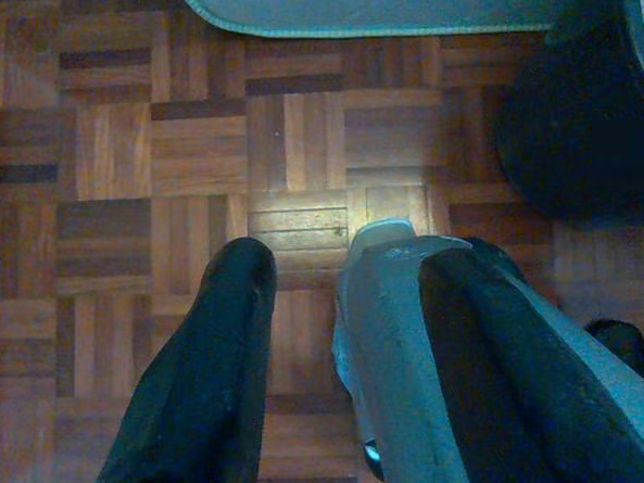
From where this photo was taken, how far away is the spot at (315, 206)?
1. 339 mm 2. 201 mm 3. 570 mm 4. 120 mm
3
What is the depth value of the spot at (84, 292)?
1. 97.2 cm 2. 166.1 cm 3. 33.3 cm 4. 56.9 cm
4
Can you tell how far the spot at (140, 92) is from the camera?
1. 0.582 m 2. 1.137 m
1
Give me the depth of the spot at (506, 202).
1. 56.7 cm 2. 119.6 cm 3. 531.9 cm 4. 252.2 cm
1
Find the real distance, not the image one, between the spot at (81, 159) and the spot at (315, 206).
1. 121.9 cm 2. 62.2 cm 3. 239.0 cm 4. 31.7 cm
4
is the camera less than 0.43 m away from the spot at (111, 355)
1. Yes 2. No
2
